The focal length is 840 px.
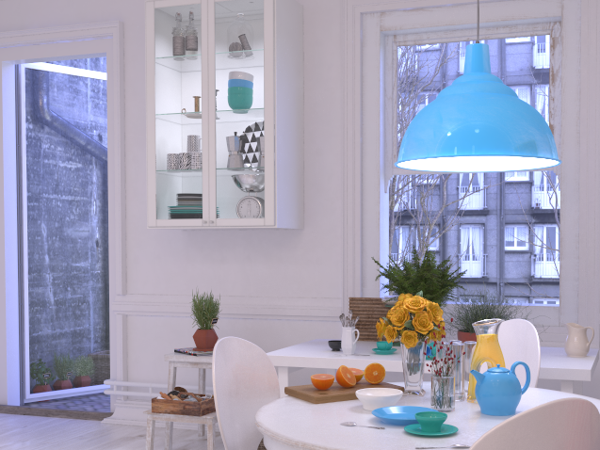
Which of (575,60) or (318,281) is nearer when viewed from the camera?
(575,60)

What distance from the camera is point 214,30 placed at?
478 centimetres

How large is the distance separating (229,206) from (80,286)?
2114 mm

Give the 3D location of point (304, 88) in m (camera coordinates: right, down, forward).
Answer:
(0.03, -0.80, 4.99)

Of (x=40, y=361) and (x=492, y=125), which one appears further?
(x=40, y=361)

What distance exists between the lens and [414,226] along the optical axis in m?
8.14

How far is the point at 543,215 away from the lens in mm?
7668

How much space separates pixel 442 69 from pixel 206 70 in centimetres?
134

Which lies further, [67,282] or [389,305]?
[67,282]

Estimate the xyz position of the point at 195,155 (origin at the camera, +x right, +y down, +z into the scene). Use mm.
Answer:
(-586, -388, 4812)

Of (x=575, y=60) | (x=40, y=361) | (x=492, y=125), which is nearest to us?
(x=492, y=125)

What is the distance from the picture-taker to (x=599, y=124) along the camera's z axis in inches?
170

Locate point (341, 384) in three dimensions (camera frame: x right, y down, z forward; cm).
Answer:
(14, 54, 278)

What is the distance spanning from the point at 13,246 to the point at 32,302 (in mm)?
435

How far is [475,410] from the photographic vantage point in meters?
2.49

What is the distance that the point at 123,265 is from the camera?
542 centimetres

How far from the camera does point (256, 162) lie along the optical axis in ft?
15.3

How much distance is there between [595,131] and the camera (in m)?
4.34

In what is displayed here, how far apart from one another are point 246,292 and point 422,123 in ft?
8.55

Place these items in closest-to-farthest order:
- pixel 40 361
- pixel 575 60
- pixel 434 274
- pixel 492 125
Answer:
pixel 492 125 < pixel 434 274 < pixel 575 60 < pixel 40 361

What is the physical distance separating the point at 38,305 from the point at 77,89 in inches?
63.4

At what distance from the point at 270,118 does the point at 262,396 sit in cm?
219

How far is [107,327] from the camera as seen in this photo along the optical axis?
6485 mm
